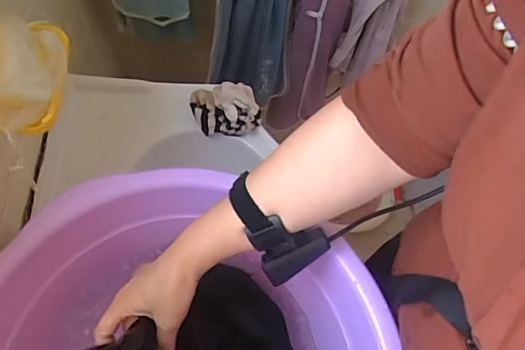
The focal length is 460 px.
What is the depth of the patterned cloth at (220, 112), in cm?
74.8
